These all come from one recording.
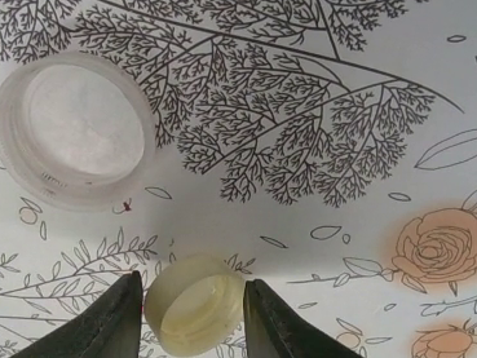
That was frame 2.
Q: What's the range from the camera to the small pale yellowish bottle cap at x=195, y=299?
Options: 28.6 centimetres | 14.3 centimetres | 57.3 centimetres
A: 14.3 centimetres
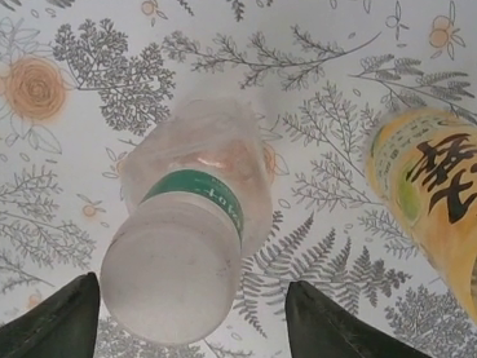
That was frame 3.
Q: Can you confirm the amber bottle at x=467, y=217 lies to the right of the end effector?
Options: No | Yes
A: Yes
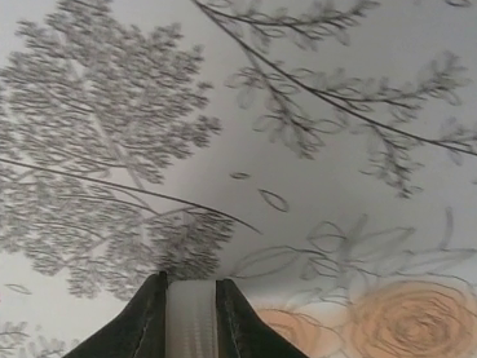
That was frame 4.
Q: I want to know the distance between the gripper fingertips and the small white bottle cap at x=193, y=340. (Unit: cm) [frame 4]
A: 1.6 centimetres
